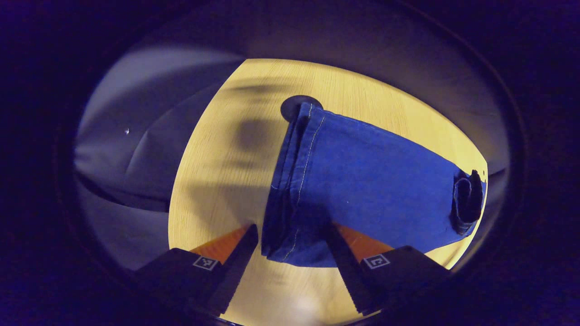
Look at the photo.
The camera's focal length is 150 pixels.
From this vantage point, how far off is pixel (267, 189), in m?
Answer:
Pixel (267, 189) sits about 0.168 meters away.
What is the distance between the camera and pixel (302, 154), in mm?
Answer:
Maybe 162 millimeters.
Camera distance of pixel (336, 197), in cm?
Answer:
That's 15.1 centimeters.
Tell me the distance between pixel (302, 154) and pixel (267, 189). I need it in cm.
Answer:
About 6.2 centimeters.
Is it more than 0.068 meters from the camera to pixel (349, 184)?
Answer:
Yep
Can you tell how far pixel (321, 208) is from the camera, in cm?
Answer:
Depth: 14.8 centimeters.
